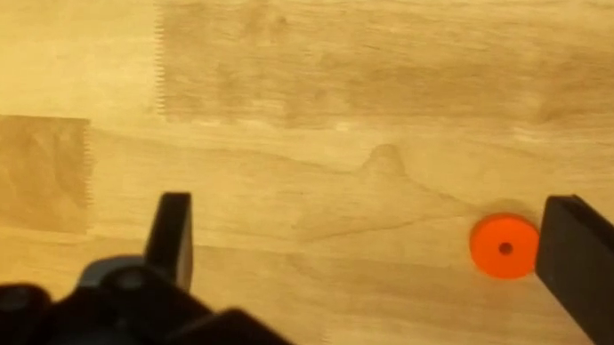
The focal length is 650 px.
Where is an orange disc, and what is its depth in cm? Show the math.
Position in the image: (503, 235)
Opposite edges: (504, 213), (504, 278)
Size in pixels = 278 - 213 = 65 px
Actual size ≈ 3.7 cm
Distance from the camera = focal length · actual size / size in pixels = 650 · 3.7 / 65 = 37.0 cm
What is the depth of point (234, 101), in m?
0.388
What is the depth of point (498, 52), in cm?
34.6
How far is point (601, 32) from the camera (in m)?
0.332
